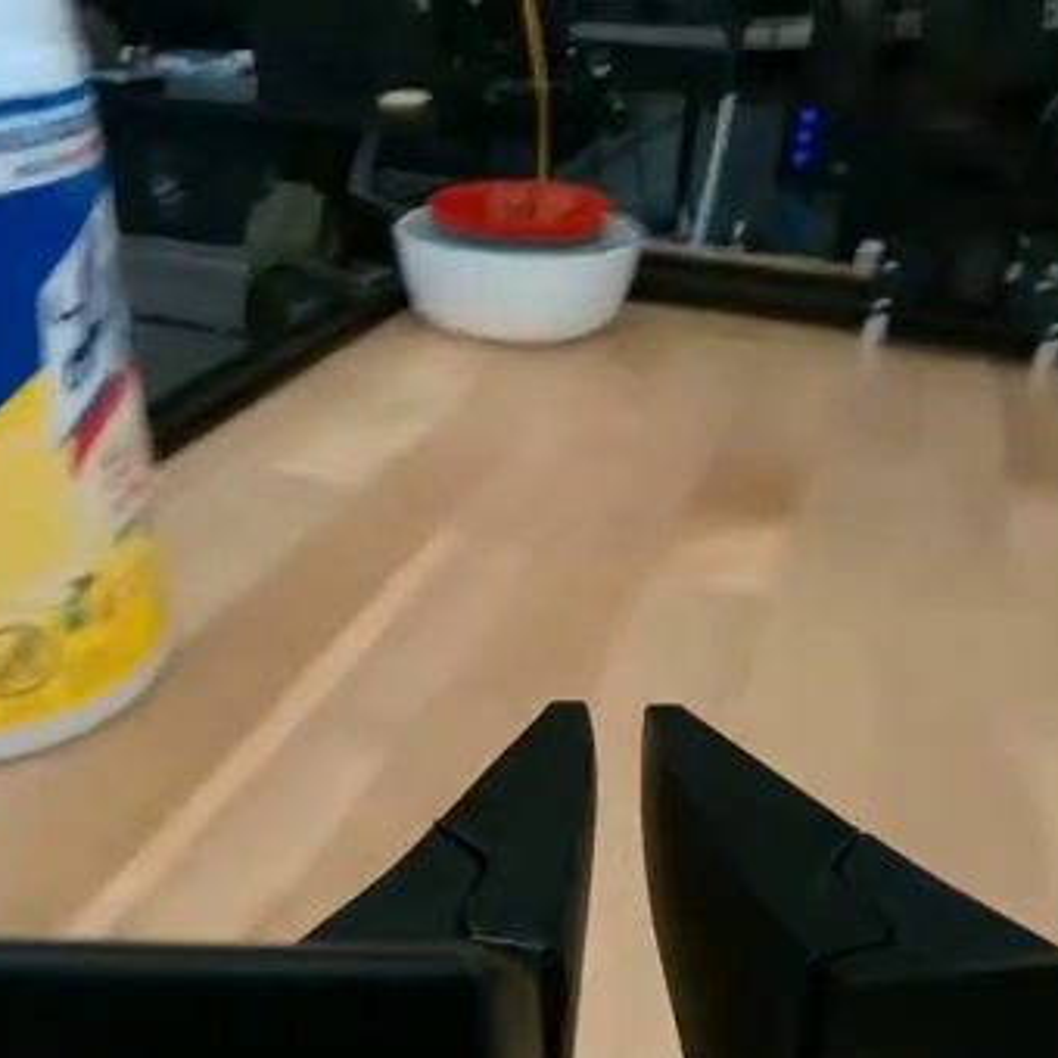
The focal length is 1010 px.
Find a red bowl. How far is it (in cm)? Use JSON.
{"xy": [496, 206], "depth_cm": 66.7}
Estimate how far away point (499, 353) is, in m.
0.628
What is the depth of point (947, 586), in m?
0.409
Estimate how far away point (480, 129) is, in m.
2.192
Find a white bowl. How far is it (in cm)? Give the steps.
Position in the image: (502, 294)
Edges: (401, 274), (631, 281)
Span in the image = √((631 - 401)² + (281 - 274)²) = 230 px
Real span ≈ 14.7 cm
Depth = focal length · real span / span in the image = 1010 · 14.7 / 230 = 64.6 cm
